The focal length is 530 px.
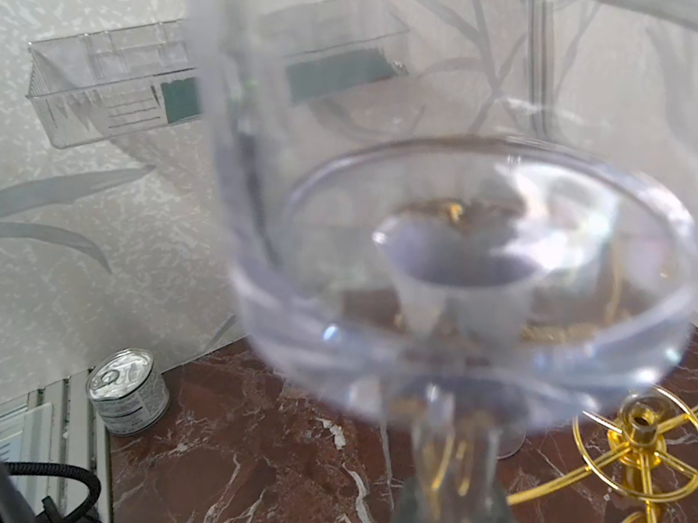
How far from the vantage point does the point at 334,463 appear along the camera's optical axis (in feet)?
2.058

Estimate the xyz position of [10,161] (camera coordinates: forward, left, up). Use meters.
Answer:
(0.670, 0.374, 0.112)

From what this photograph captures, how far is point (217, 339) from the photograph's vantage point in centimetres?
87.4

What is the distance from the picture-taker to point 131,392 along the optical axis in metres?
0.696

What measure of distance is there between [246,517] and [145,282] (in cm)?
34.1

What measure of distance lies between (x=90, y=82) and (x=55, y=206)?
0.153 meters

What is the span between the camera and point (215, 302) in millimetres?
854

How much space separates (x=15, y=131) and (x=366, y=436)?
511 millimetres

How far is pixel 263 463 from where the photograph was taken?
650 mm

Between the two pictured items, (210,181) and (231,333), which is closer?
(210,181)

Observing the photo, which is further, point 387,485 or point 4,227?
point 4,227

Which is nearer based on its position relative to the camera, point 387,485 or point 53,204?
point 387,485

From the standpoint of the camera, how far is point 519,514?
0.533 metres

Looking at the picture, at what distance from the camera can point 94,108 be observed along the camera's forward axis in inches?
26.14

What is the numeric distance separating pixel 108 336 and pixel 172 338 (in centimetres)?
8.1

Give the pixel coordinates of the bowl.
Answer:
[469,247]

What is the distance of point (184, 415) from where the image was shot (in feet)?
2.392

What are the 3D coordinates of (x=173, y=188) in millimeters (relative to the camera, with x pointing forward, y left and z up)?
(748, 224, 95)
